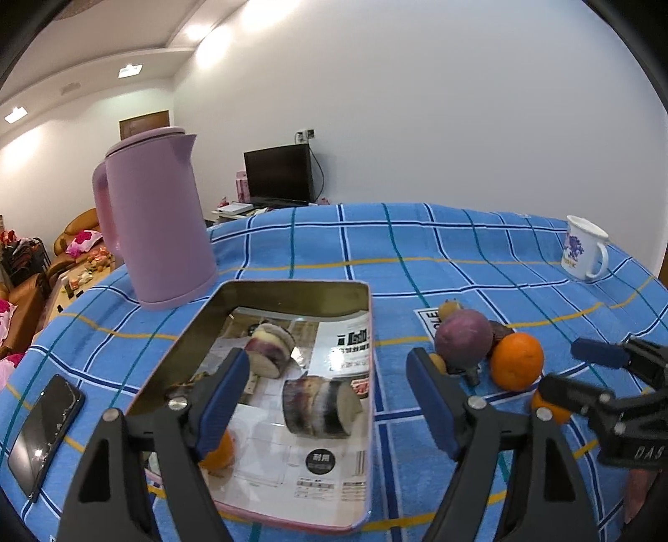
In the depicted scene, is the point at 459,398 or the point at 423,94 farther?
the point at 423,94

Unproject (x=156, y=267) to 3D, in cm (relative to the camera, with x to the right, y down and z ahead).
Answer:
(-21.8, -2.2, 27.3)

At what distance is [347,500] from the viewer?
4.30 inches

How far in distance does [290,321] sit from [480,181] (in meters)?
1.363

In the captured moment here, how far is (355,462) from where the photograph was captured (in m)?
0.132

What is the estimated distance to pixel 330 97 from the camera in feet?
4.699

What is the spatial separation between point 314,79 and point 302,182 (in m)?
0.835

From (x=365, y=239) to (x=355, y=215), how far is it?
0.177ft

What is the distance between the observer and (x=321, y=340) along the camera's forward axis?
0.236 meters

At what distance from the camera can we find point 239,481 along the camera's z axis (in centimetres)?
11.9

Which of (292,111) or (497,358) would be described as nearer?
(497,358)

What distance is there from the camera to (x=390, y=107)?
1231mm

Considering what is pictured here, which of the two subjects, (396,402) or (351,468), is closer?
(351,468)

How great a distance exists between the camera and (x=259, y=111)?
186.6 centimetres

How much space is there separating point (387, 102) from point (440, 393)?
5.436ft

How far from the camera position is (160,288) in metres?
0.284

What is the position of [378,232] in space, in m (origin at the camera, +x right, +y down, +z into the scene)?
(0.082, -0.083, 0.395)
